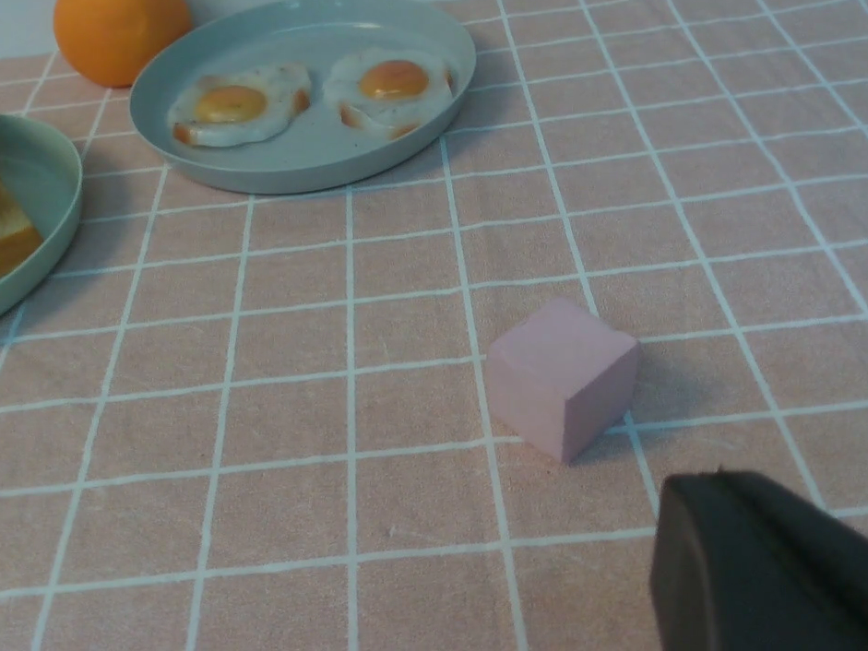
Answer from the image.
- Suppose the gripper picks items starting from the bottom of the frame and working up. Which of the fried egg seen at (236,108) or the pink block seen at (564,361) does it pick first? Answer in JSON.
- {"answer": "the pink block"}
- If the wrist rolled 180 degrees so the camera is upside down, would the pink block seen at (564,361) show up to the right or left of the fried egg seen at (236,108)? Answer in JSON.
- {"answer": "left"}
- Suppose both were swapped for identical balls at the same spots. Which ball would appear tinier, the fried egg seen at (236,108) or the pink block seen at (564,361)? Answer in JSON.
- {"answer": "the fried egg"}
- With y measured upward from the image's bottom edge, which of the pink block seen at (564,361) or the fried egg seen at (236,108) comes first when sorting by y descending? Answer in JSON.
- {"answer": "the fried egg"}
- If this photo were mirrored horizontally, would the pink block seen at (564,361) appear to the left or right of the fried egg seen at (236,108)? Answer in JSON.
- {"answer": "left"}
